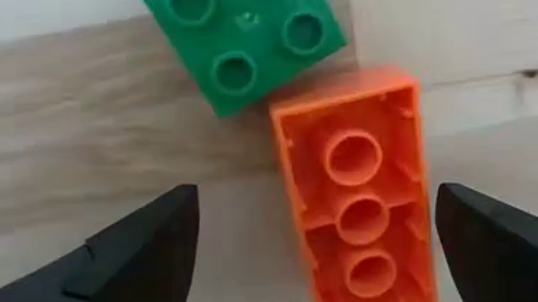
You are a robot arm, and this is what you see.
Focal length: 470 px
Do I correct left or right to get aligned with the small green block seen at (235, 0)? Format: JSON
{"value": "left"}
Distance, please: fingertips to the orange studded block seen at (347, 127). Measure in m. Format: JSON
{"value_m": 0.020}
